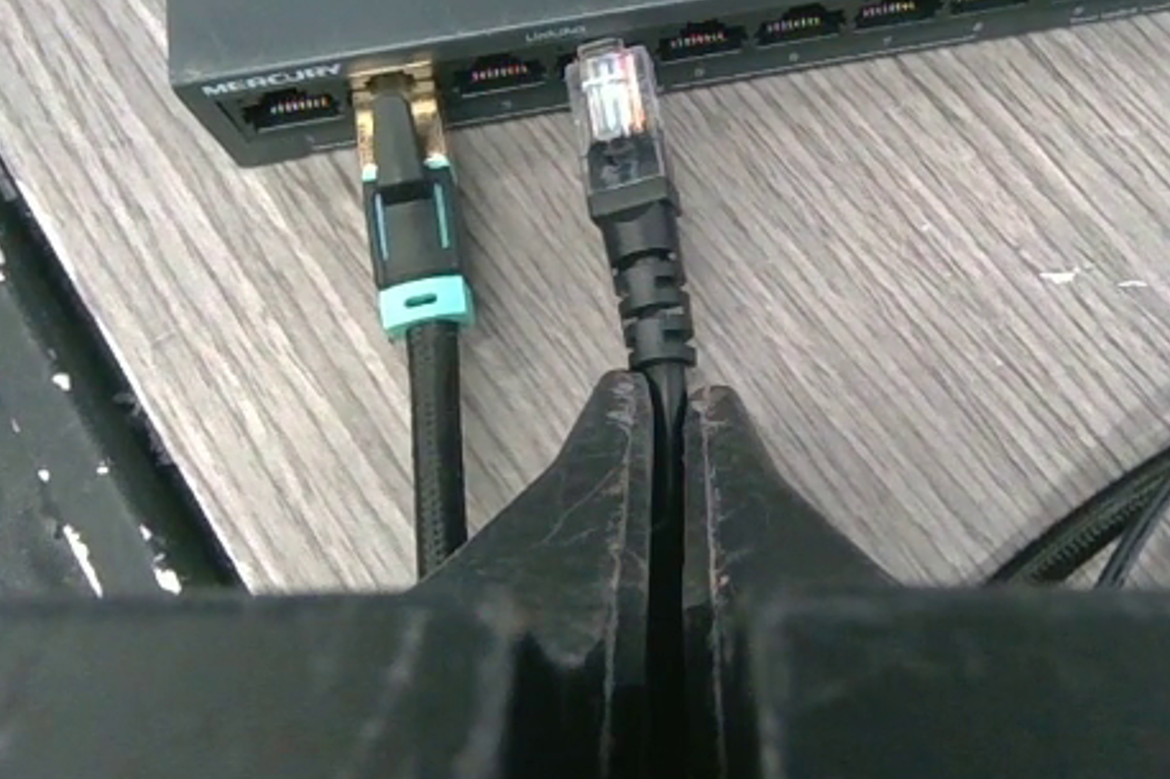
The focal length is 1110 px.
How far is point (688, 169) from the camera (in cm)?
16.5
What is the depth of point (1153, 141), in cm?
16.7
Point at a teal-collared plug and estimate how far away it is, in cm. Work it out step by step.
Location: (410, 197)
Opposite edges: (394, 92), (427, 322)
Size in the image = sqrt((427 - 394)^2 + (322 - 92)^2) = 232 px
Actual size: about 3.1 cm
Depth = focal length * actual size / size in the image = 1110 * 3.1 / 232 = 14.8 cm
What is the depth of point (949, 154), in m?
0.166
